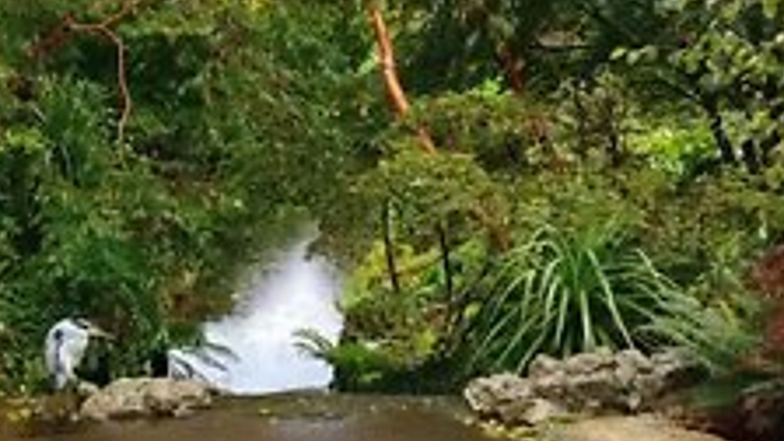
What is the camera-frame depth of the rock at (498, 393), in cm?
539.5
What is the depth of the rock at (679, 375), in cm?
520.7
